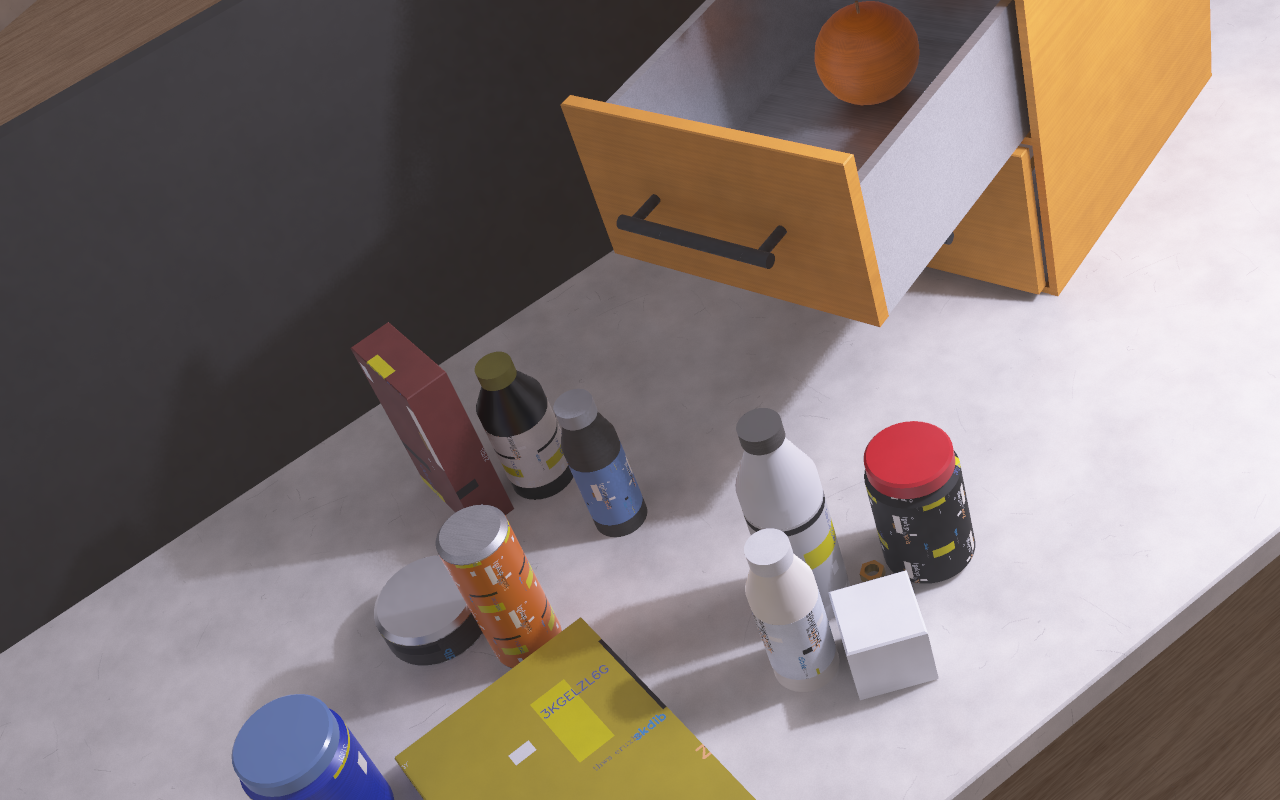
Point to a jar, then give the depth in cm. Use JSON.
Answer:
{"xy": [304, 755], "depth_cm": 103.2}

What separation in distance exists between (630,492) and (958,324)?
0.312 metres

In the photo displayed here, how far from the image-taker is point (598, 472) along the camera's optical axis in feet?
3.897

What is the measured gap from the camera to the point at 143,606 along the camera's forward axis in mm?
1329

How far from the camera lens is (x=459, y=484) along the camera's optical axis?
1242mm

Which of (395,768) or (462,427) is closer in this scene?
(395,768)

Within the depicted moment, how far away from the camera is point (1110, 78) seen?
1.257m

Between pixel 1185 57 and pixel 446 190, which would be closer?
pixel 1185 57

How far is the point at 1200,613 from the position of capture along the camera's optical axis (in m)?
1.078

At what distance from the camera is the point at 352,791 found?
1.059m

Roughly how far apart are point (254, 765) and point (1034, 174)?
0.717 m

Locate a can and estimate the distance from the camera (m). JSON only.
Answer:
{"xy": [425, 614], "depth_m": 1.190}

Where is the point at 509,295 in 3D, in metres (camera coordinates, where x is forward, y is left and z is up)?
(1.604, 0.132, 0.106)

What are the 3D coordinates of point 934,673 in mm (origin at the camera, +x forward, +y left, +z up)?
(1067, -198, -184)

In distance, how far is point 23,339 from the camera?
1.338 metres

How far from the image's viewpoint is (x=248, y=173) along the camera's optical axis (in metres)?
1.378

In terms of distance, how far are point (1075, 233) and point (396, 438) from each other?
60.0cm

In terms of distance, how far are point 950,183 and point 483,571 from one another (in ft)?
1.393
